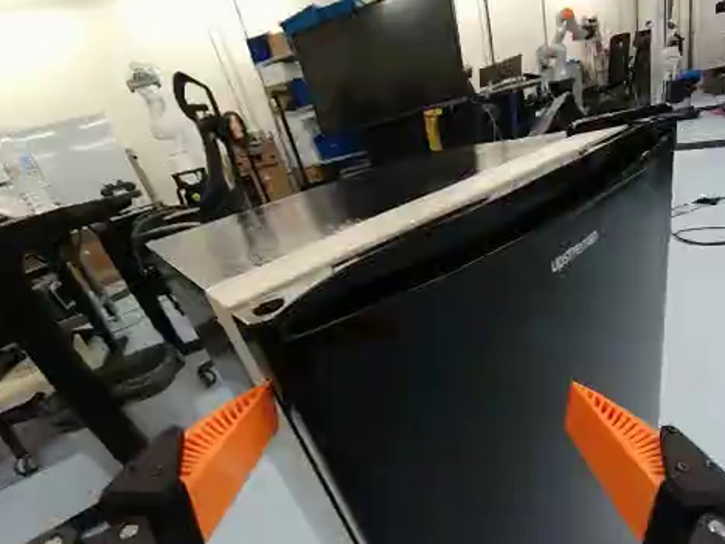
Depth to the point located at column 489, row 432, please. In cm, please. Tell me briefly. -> 23.9cm, roughly.
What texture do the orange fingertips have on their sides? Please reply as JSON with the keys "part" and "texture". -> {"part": "orange fingertips", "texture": "ridged"}
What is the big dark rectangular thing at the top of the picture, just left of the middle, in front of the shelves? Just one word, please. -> Screen
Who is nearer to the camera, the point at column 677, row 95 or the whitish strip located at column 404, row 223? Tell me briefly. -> The whitish strip located at column 404, row 223.
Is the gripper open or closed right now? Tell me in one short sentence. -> The gripper is open.
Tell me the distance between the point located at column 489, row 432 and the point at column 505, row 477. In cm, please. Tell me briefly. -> Roughly 5.3cm.
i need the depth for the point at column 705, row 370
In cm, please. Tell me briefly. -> Depth: 89.4cm.
